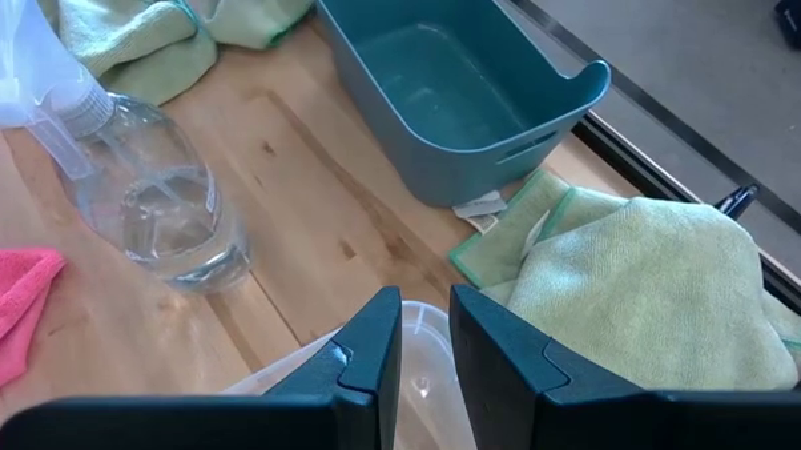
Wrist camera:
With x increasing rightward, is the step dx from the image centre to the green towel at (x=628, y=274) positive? Yes.
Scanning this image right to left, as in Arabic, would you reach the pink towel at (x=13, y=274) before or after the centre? After.
